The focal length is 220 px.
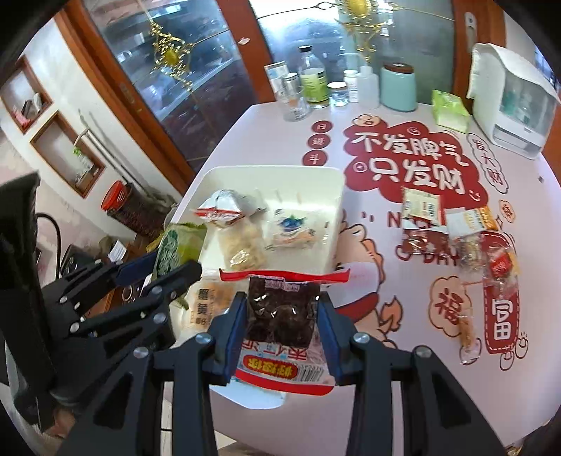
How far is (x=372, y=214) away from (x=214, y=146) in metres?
0.920

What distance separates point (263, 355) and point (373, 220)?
28.5 centimetres

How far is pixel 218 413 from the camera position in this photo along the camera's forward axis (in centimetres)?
23.5

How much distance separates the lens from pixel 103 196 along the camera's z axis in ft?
3.445

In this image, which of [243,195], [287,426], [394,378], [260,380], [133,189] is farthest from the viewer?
[133,189]

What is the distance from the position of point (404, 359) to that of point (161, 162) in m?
1.343

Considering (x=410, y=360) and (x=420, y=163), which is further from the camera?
(x=420, y=163)

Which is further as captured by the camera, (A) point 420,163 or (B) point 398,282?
(A) point 420,163

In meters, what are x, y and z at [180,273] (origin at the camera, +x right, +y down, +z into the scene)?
(-0.075, 0.024, 0.144)

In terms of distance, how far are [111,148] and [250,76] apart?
40.93 inches

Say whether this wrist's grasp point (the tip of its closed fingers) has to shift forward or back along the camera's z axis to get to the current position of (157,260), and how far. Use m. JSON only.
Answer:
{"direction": "forward", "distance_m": 0.029}

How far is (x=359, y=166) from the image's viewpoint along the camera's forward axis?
38.7 centimetres

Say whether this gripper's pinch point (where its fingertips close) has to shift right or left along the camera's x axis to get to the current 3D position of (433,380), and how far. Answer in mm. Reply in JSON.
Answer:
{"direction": "right", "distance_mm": 54}

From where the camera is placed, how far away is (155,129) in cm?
88.1

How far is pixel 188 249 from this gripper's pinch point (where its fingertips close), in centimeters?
8.7

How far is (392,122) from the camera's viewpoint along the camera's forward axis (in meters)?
0.434

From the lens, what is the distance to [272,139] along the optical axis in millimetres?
507

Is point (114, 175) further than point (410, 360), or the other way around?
point (114, 175)

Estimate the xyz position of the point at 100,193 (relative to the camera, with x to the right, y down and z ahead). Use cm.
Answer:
(-120.9, -32.4, 103.0)

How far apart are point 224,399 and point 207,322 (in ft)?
0.412

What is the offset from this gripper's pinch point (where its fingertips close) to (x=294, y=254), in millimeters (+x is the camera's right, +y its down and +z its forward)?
(19, -16, 201)

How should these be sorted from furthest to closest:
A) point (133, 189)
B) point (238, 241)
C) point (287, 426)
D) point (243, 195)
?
point (133, 189)
point (243, 195)
point (238, 241)
point (287, 426)

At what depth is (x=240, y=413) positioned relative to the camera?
0.230 meters

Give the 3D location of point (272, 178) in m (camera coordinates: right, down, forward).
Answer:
(-0.014, -0.103, 0.339)

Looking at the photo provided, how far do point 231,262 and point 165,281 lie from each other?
194mm

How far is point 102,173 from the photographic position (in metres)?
1.008

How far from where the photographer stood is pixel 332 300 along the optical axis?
0.928 ft
